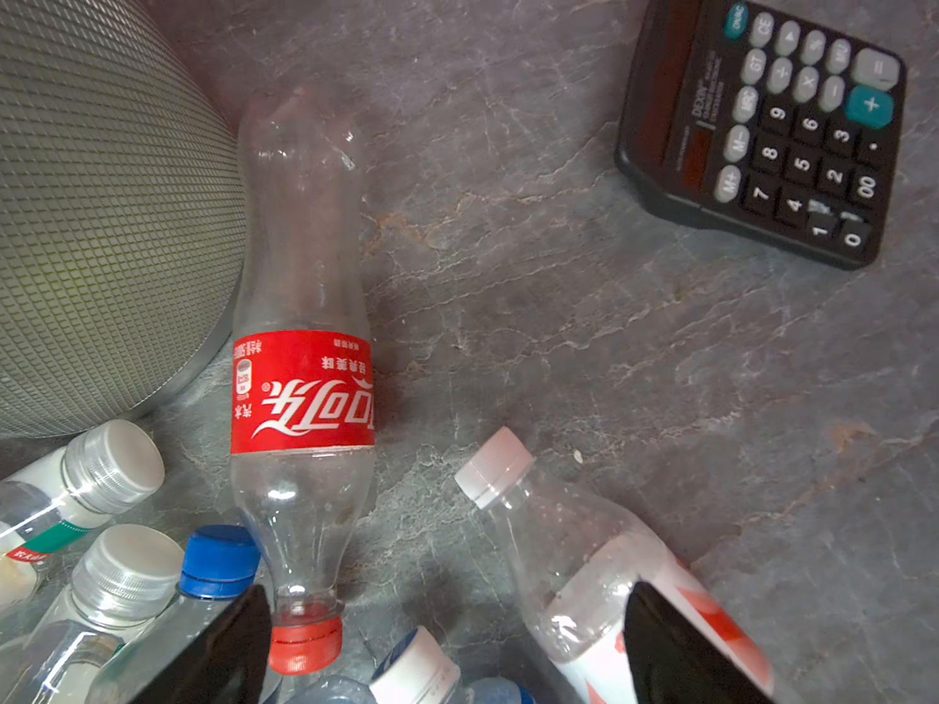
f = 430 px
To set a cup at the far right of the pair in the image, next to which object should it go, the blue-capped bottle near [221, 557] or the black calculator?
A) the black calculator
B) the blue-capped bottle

A

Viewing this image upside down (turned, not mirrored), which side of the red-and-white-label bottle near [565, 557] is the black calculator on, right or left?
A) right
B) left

B

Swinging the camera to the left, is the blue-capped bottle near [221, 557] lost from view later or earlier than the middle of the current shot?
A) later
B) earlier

A

